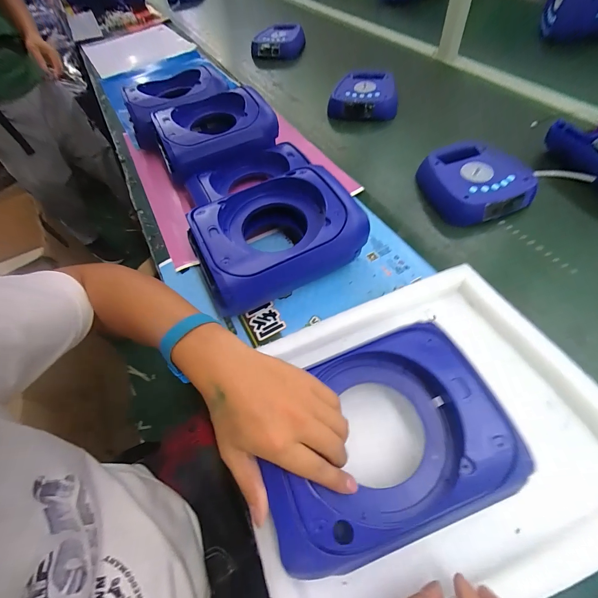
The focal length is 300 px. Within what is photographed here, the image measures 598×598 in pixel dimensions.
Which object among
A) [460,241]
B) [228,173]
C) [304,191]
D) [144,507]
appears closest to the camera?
[144,507]

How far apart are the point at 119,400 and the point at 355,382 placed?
1.26 meters

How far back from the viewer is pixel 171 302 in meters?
0.34

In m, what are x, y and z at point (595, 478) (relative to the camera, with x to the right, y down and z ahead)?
(0.276, 0.167, 0.280)

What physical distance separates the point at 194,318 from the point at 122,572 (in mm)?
267

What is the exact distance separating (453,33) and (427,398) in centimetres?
99.5

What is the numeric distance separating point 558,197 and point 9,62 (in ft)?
5.57

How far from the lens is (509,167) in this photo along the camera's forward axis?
0.53m

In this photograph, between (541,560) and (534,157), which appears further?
(534,157)

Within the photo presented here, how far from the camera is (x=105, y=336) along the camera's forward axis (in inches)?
49.74

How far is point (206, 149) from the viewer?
568 mm

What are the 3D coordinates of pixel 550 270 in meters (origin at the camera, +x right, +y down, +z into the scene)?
(0.385, -0.044, 0.462)

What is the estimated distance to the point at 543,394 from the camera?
12.87 inches

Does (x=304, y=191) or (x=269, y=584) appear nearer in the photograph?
(x=269, y=584)

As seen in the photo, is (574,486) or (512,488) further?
(574,486)

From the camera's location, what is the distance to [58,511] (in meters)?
0.27

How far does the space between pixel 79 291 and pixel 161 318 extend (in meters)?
0.09

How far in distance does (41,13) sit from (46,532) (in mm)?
2318

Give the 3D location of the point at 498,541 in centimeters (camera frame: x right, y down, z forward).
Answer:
(17.8, 21.6, 26.9)

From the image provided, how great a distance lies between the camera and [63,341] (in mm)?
298

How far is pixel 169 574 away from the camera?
319 millimetres

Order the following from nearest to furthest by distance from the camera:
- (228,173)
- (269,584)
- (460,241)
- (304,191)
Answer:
(269,584) < (304,191) < (460,241) < (228,173)

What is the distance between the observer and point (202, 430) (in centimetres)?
49.5
